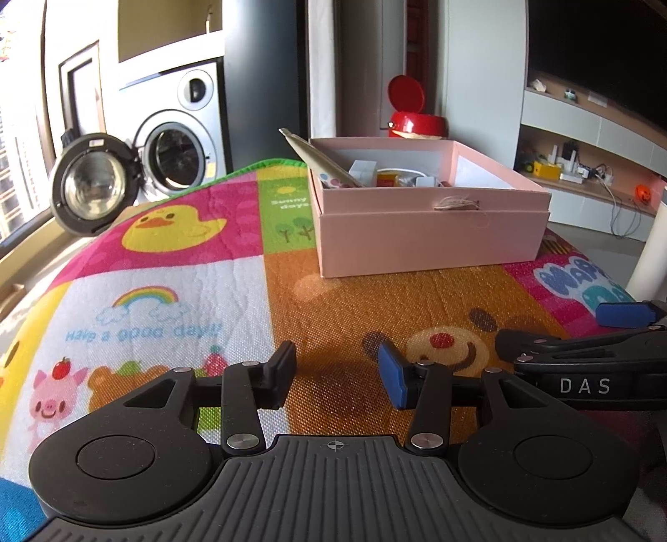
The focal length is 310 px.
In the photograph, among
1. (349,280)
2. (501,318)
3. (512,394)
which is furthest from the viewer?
(349,280)

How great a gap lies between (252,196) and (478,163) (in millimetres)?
280

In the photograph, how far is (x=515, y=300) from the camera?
20.6cm

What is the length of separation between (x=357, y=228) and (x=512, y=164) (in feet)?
5.510

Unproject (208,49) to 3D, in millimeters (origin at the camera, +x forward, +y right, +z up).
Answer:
(967, -520, 934)

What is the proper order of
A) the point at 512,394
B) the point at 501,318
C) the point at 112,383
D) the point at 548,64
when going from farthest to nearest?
the point at 548,64 > the point at 501,318 > the point at 112,383 > the point at 512,394

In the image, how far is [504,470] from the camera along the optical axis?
0.153ft

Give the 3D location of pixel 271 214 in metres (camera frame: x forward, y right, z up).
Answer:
(0.332, -0.068, 0.065)

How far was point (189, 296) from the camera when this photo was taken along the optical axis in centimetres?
21.3

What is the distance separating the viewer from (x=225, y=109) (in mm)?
1103

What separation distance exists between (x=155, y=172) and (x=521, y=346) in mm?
1642

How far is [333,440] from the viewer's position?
2.43 inches

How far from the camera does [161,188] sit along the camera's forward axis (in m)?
1.341

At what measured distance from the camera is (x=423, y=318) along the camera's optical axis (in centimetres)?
19.5

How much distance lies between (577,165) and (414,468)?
239.6 cm

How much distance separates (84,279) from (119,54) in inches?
61.80

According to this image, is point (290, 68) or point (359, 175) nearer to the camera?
point (359, 175)

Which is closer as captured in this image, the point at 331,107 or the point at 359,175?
the point at 359,175

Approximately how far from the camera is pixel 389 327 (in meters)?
0.190

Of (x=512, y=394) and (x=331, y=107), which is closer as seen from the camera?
(x=512, y=394)

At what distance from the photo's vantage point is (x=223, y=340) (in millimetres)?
182

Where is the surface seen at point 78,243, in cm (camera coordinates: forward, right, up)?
(151.1, -165.3, 19.9)

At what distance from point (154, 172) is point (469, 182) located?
149.5 cm
